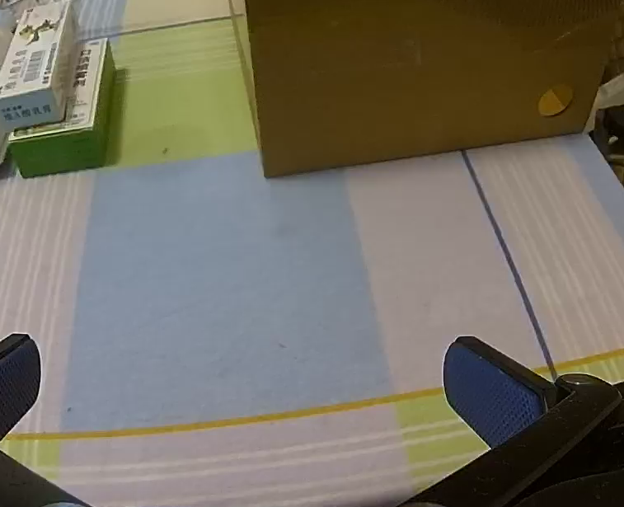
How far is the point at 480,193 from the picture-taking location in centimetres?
34.2

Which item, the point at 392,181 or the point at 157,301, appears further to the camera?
the point at 392,181

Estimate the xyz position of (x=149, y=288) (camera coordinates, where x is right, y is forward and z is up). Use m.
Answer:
(-0.081, 0.303, -0.019)

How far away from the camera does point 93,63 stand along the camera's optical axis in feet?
1.27

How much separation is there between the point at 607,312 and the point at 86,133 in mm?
305

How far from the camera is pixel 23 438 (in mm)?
249

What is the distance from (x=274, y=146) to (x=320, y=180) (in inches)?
1.36

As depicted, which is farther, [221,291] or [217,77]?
[217,77]

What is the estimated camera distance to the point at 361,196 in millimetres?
342

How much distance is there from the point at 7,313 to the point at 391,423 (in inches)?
7.78

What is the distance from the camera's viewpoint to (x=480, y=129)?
1.152ft

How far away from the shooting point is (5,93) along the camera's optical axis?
0.32m

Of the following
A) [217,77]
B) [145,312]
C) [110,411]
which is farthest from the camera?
[217,77]

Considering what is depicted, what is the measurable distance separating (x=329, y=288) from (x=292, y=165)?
0.272ft

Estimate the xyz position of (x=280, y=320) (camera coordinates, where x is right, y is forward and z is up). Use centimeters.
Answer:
(-1.4, 29.1, -3.2)

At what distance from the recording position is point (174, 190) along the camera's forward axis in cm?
34.8

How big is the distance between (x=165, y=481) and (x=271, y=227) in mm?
146

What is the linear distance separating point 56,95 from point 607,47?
0.33 meters

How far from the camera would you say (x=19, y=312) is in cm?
29.2

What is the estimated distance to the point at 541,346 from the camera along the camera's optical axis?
0.909ft

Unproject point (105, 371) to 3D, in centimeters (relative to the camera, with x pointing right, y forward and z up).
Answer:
(-9.4, 27.2, -5.6)

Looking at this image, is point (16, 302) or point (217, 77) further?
point (217, 77)

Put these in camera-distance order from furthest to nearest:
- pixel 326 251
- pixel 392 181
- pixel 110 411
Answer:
pixel 392 181 → pixel 326 251 → pixel 110 411
